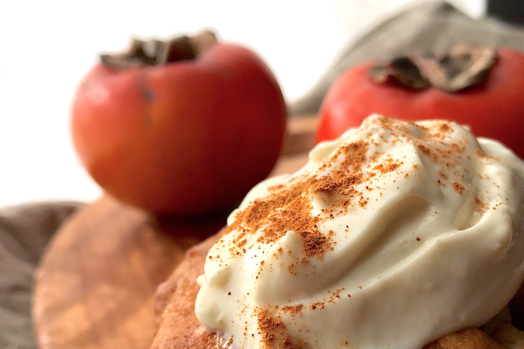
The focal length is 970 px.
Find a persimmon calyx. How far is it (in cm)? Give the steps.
Pixel: (439, 68)
Endpoints: (370, 75), (494, 62)
Span in pixels = sqrt((494 - 370)^2 + (75 - 62)^2) = 125 px
Real span: about 3.6 cm
Depth = focal length * real span / span in pixels = 970 * 3.6 / 125 = 27.9 cm
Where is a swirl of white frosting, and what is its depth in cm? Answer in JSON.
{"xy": [369, 252], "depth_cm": 17.8}
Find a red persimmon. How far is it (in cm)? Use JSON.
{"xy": [474, 104], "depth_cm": 26.7}
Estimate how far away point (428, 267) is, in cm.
17.3
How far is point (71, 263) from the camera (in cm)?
29.6
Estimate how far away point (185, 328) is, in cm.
19.3
